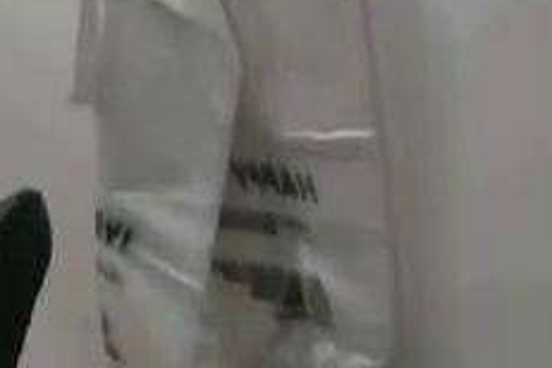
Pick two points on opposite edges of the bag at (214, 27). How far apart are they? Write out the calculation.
Physical span ≈ 18.3 cm
Opposite edges: (81, 42), (361, 12)
Apparent span = √((361 − 81)² + (42 − 12)²) = 282 px
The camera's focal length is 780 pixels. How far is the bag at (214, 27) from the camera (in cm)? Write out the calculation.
Depth = focal length × physical span / apparent span = 780 × 18.3 / 282 = 50.6 cm
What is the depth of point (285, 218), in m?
0.528
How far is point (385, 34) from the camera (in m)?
0.466
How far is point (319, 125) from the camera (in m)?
0.493
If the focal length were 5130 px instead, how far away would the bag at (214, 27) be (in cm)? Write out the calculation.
Depth = focal length × physical span / apparent span = 5130 × 18.3 / 282 = 332.9 cm
